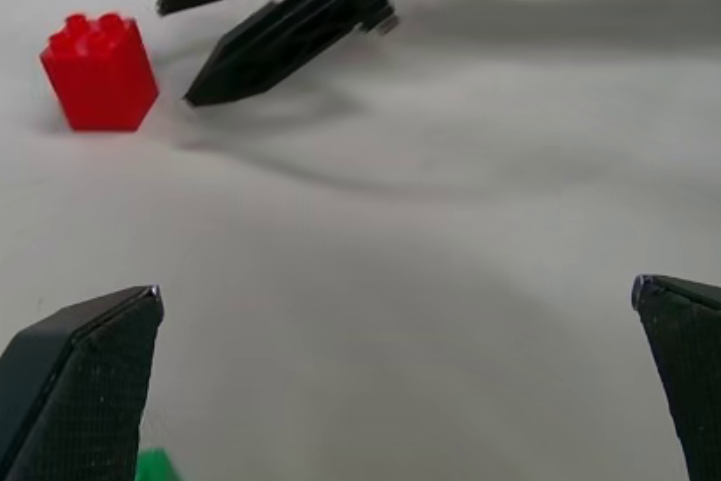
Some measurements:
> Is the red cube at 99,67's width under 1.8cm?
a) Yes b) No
b
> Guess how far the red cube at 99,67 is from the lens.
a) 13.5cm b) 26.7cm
b
